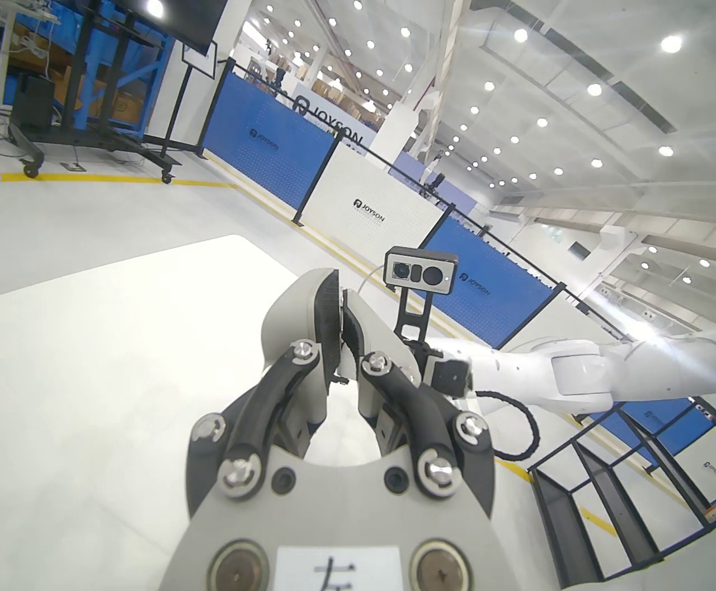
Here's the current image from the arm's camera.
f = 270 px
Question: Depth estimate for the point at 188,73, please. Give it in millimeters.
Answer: About 2282 mm.

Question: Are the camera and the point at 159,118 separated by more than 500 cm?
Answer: Nope.

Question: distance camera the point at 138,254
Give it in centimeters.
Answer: About 137.7 cm.

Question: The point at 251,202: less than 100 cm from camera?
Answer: Nope.

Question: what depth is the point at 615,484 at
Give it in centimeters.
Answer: About 150.6 cm.

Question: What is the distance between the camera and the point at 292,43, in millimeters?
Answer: About 5699 mm.

